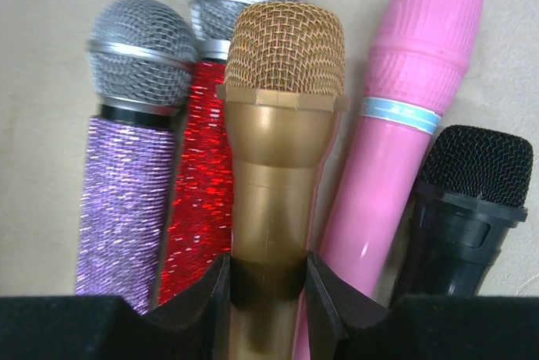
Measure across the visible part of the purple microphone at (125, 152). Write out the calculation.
Real size ≈ 4.1 cm
Opposite edges: (87, 146), (173, 160)
Size in the image = √((173 - 87)² + (160 - 146)²) = 87 px
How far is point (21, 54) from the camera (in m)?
0.199
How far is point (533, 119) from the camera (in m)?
0.180
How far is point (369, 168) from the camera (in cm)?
15.5
